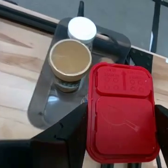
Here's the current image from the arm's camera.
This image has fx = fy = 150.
Looking at this photo, would you say the red lid @ [121, 110] is nearer to the camera than the grey bin @ [45, 101]? Answer yes or no. Answer: Yes
Less than 0.1m from the camera: is that where the gold-lidded jar @ [69, 58] is? Answer yes or no. Answer: No
Is the white-lidded jar @ [81, 28] nearer than 0.18m to the camera or not? Answer yes or no. Answer: No
Judge whether the point at [39, 69] lies more than 0.2m away from the camera. Answer yes or no. Answer: Yes
I want to know how far the point at [18, 117] is from the camera. Answer: Approx. 0.302m
Let me know the depth of the point at [109, 103]. Answer: Approx. 0.094m
How far is the point at [39, 69] away from the gold-lidded jar @ [69, 58]? Answer: Approx. 0.131m
